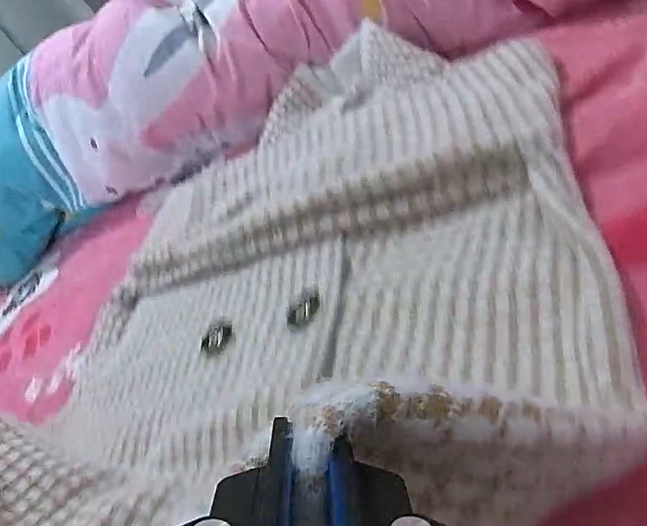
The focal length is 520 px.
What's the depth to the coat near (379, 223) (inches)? about 13.9 inches
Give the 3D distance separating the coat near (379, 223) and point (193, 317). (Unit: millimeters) about 164 millimeters
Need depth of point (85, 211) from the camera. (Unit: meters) about 0.924 meters
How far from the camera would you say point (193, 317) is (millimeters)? about 398 millimeters
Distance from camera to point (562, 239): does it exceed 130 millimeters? yes
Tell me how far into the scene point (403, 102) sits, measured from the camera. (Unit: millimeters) about 430 millimeters
